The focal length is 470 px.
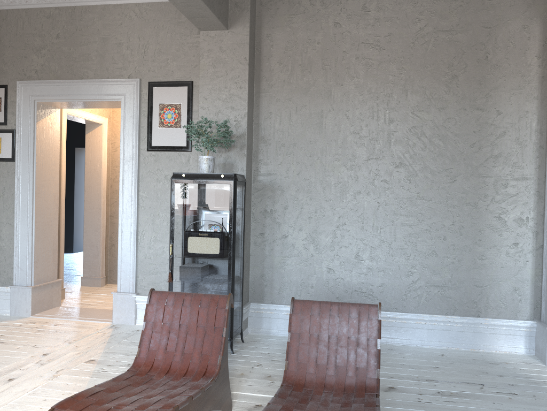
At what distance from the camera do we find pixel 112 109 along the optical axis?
6639 mm

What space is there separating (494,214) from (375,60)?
5.62 feet

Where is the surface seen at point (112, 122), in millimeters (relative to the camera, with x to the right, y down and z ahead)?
(-2548, -1159, 6641)

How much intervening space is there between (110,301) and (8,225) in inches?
55.5

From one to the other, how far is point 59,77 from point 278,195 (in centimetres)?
255

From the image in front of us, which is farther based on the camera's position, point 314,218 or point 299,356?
point 314,218

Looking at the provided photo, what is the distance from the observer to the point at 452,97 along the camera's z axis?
4135 millimetres

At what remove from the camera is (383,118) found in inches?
167

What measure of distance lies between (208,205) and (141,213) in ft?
3.63

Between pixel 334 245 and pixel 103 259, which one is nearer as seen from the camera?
pixel 334 245

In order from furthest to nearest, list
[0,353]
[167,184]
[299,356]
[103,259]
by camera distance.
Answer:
[103,259]
[167,184]
[0,353]
[299,356]

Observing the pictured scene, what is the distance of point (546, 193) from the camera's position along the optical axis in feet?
12.8

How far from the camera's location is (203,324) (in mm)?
2692

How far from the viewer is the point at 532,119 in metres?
4.02

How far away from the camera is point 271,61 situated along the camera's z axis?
4.40 m

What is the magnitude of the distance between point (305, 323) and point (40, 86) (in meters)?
3.89

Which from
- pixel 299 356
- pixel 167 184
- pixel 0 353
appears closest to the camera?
pixel 299 356

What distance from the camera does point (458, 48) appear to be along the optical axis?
4120mm

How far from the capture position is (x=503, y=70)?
160 inches

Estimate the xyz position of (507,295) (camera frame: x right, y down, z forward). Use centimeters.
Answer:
(184, 77, 407)

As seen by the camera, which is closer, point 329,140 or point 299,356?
point 299,356

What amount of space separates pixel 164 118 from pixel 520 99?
3233mm

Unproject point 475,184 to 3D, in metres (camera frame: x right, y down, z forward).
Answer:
(1.58, -0.18, 4.11)
